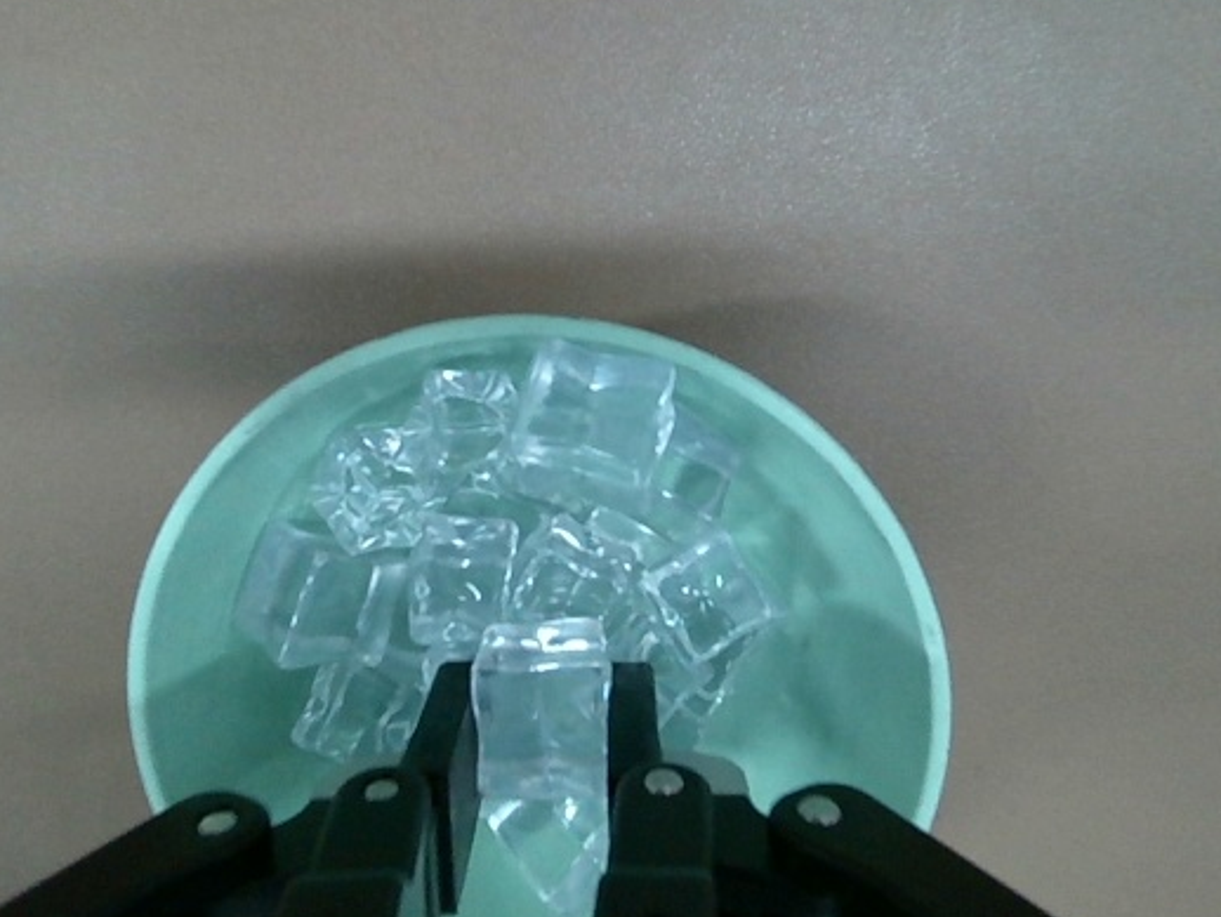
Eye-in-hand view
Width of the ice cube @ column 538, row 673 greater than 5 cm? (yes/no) No
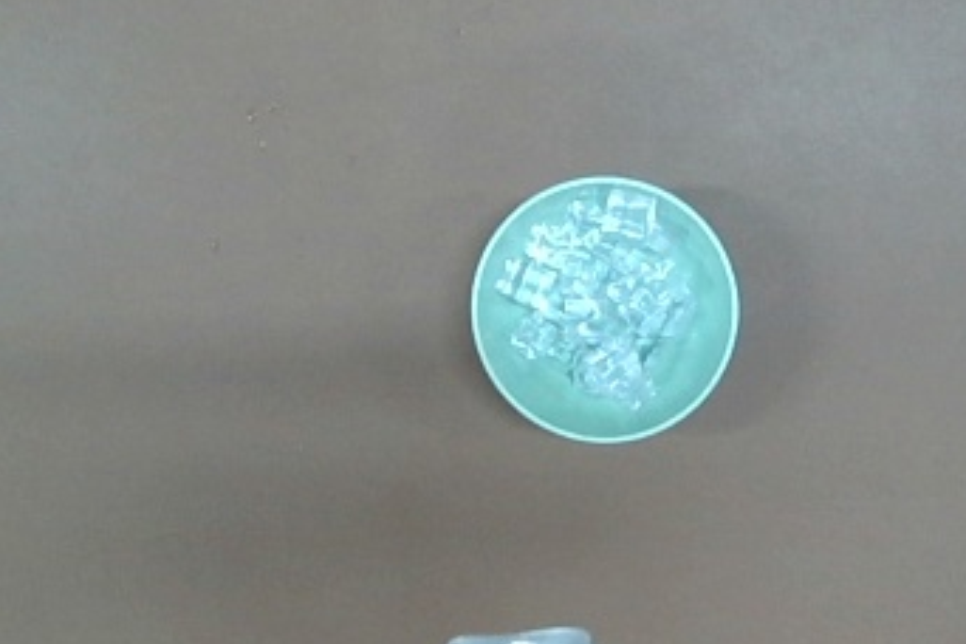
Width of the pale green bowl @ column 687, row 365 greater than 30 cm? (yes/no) No
